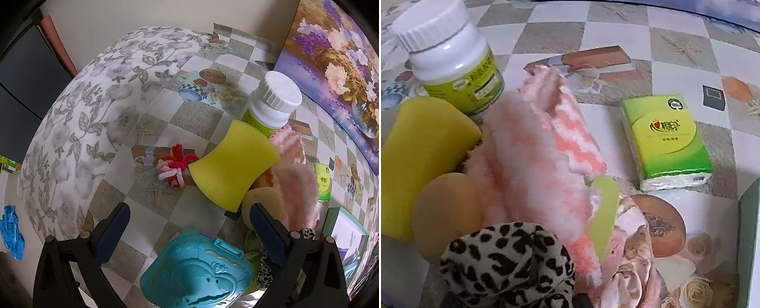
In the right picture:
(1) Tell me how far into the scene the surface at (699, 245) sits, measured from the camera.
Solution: 0.16 meters
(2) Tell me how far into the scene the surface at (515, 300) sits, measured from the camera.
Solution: 0.09 meters
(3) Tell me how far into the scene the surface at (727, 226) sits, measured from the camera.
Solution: 0.17 meters
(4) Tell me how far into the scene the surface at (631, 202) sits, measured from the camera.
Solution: 0.17 meters
